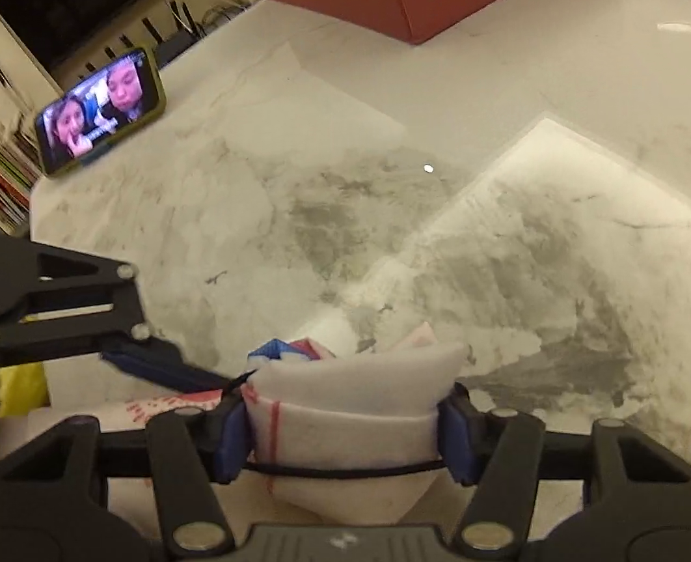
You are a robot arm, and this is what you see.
Between the point at <564, 12> and the lit phone at <100, 120>, the distance is 15.3in.
From the viewpoint of this photo, the lit phone at <100, 120> is 15.1in away.
The camera depth at the point at <564, 12> is 10.6in.
Of the point at <64, 157> and the point at <123, 274>, nearest the camera position is the point at <123, 274>.
In this image, the depth of the point at <343, 306> is roughly 8.2in.
For the point at <8, 537> versus the point at <509, 161>, the deeper object is the point at <509, 161>.
The 3D distance between the point at <123, 274> and the point at <8, 537> comes to 5.8in.
Between the point at <476, 139> and the point at <343, 306>, the distance is 4.3in.
